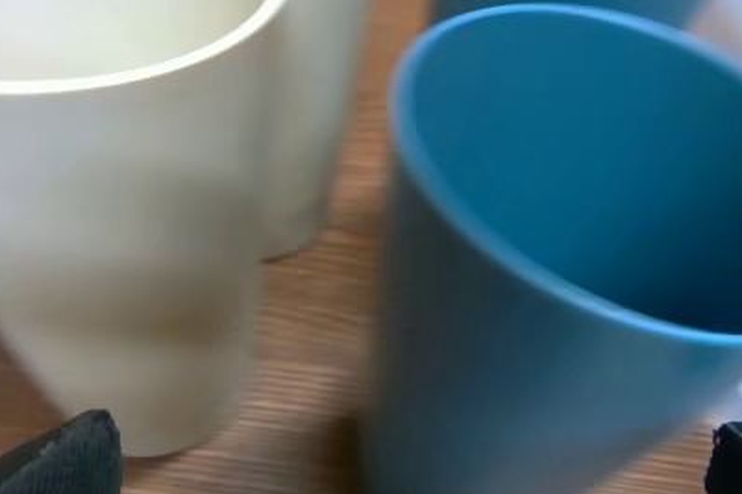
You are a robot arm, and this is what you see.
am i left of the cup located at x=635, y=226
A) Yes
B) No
A
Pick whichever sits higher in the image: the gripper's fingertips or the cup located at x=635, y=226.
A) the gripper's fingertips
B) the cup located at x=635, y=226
B
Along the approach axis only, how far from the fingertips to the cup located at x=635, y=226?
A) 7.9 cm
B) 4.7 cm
A
